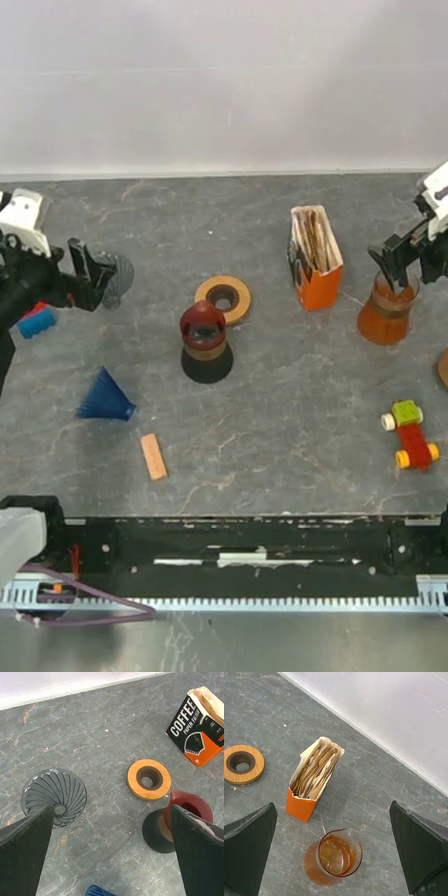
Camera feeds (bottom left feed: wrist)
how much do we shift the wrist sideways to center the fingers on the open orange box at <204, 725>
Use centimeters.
20.1 cm right
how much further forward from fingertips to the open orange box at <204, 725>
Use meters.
0.290 m
